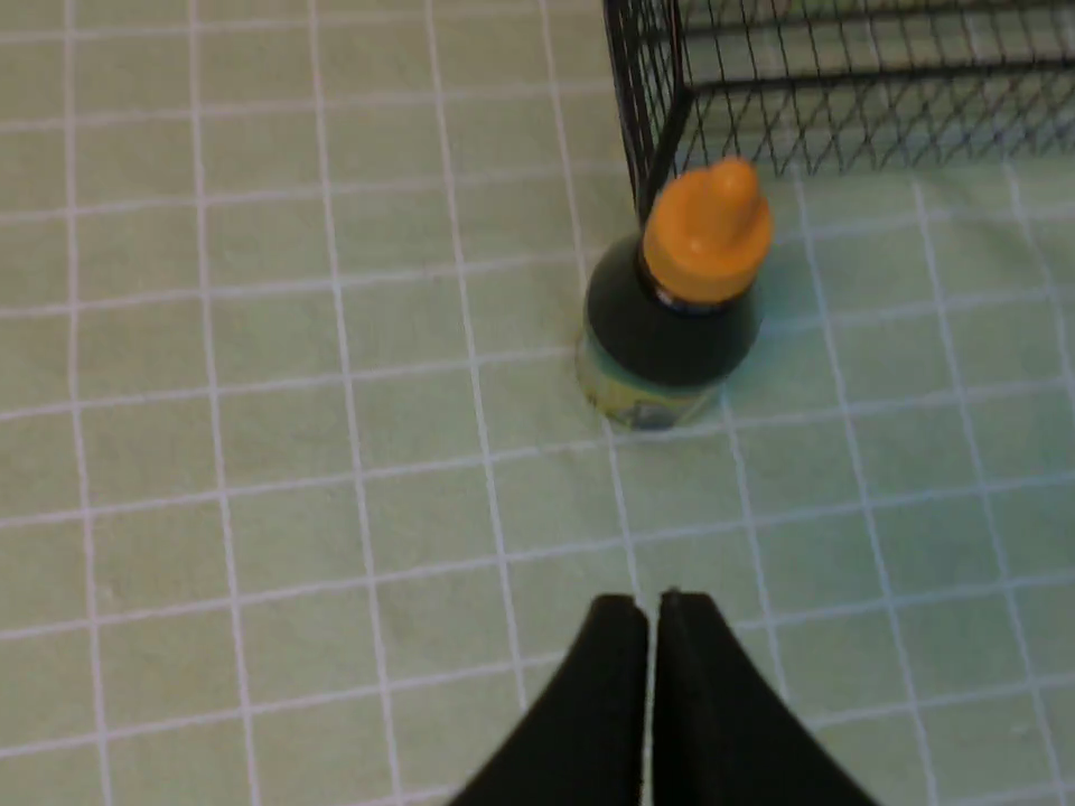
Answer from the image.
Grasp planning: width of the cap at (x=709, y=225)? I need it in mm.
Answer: 33 mm
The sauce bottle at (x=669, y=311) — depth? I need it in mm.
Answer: 276 mm
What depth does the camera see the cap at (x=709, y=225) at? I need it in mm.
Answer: 242 mm
